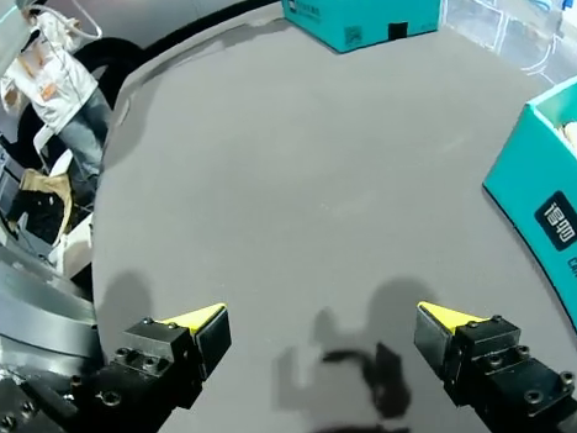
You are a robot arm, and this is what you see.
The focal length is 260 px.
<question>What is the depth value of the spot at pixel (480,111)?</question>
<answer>0.322 metres</answer>
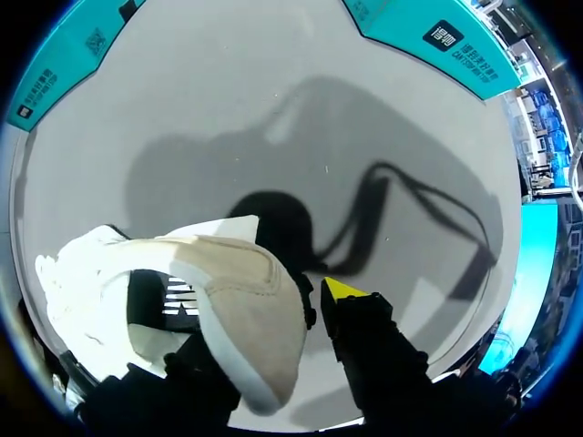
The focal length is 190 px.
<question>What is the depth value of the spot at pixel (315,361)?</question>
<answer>0.156 metres</answer>
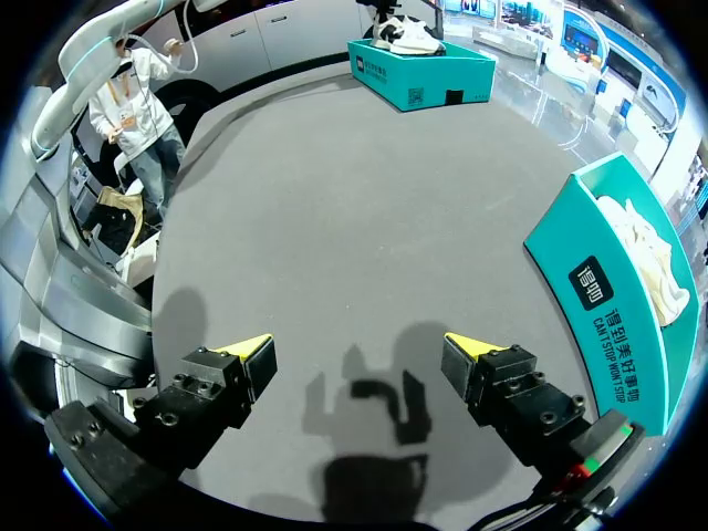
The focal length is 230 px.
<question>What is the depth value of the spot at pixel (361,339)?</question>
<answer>0.252 metres</answer>
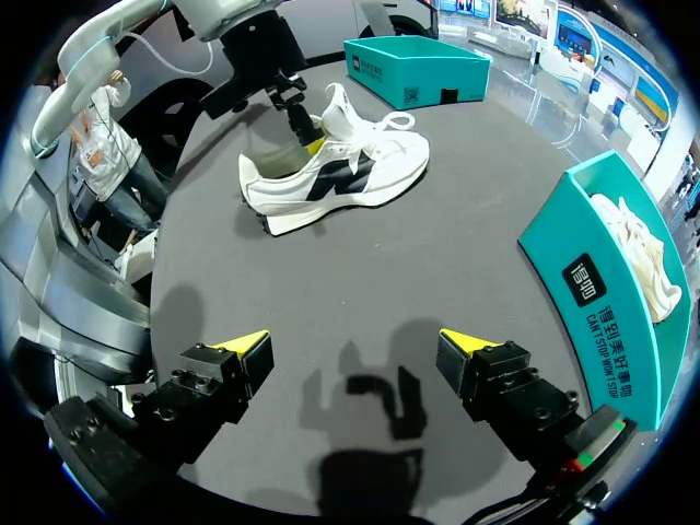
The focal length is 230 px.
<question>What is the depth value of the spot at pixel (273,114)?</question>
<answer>0.552 metres</answer>
